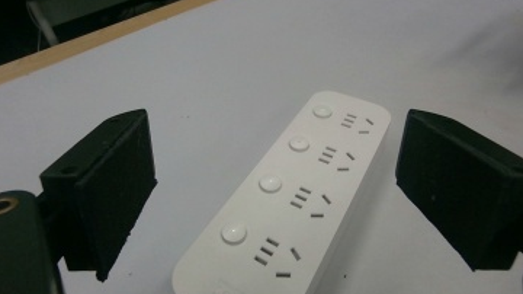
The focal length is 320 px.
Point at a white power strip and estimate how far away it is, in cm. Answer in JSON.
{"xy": [252, 267], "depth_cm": 17.1}
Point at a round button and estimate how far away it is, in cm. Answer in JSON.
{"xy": [234, 230], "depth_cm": 18.6}
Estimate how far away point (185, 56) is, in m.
0.405
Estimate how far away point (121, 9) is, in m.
1.901
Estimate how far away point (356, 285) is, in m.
0.189
